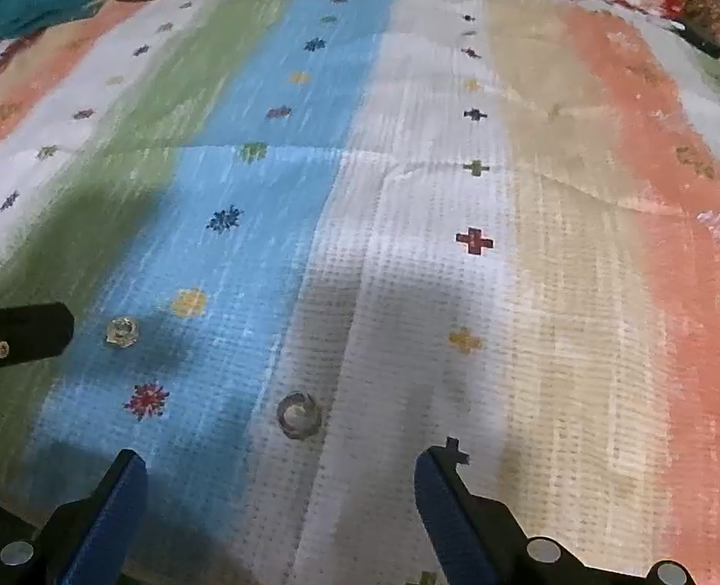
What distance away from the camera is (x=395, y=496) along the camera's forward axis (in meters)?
0.176

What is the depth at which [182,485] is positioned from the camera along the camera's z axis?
18.1 cm

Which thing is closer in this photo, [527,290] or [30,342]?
[30,342]

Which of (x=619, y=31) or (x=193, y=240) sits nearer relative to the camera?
(x=193, y=240)

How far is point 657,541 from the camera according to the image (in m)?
0.161

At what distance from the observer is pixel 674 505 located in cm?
17.0

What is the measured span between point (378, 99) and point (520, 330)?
206 millimetres

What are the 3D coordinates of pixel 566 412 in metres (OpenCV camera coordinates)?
(0.096, 0.052, 0.197)

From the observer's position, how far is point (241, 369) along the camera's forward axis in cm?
21.3

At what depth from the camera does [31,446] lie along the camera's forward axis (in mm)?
183

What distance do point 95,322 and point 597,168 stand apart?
328mm

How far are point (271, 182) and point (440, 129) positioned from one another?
12.0 cm

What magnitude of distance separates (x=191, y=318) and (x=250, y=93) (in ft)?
0.694

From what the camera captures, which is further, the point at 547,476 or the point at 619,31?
the point at 619,31

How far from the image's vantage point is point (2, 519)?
0.369 feet

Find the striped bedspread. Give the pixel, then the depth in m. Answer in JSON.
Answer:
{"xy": [560, 225], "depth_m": 0.256}

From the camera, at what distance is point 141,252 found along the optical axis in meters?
0.258

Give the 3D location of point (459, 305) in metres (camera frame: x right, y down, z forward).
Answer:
(0.048, 0.006, 0.227)
